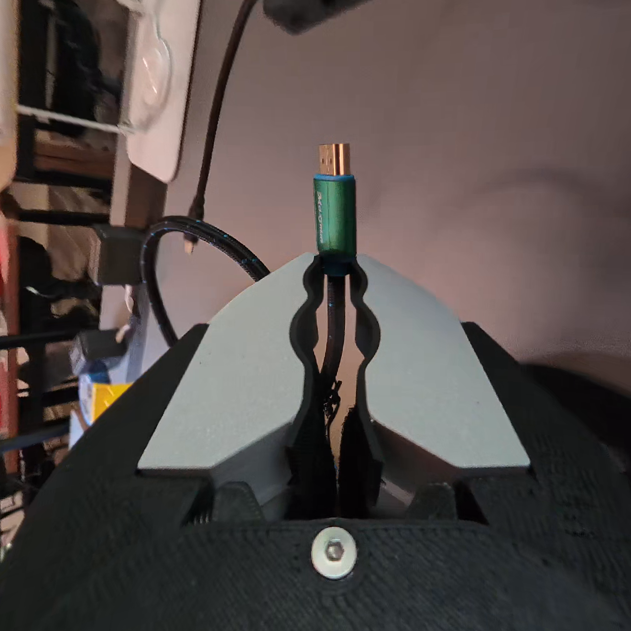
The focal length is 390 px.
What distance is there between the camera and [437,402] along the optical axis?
7.5cm

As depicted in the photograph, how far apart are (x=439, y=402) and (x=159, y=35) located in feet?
1.843

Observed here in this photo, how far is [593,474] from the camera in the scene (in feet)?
0.201

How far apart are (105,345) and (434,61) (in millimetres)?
588

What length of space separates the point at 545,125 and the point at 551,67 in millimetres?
27

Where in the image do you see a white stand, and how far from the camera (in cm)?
(162,66), 44.4 cm

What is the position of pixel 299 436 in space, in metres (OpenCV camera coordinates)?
(-0.003, 0.021, 0.072)

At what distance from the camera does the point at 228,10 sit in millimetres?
356

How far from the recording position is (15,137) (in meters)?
0.389

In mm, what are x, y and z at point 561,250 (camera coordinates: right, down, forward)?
(121, -33, 178)

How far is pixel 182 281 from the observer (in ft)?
1.551

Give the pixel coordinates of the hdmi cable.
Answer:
(332, 217)

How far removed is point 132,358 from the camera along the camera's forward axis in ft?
2.019

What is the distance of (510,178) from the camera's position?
0.627ft

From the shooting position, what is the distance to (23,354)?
2.192 m

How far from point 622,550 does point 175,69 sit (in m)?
0.537
